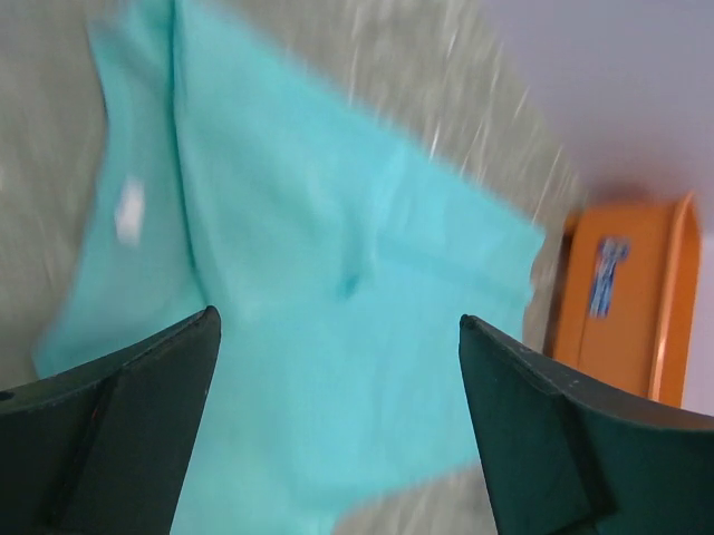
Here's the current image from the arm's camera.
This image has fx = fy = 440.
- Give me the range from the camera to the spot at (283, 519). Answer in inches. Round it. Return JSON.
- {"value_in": 14}
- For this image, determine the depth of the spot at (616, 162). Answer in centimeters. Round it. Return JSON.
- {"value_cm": 70}
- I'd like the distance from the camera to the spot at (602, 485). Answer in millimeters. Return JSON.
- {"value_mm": 63}
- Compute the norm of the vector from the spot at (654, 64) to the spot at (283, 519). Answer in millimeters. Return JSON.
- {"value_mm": 625}
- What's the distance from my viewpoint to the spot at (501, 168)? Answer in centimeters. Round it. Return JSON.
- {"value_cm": 58}
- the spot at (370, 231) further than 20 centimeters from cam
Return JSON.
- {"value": true}
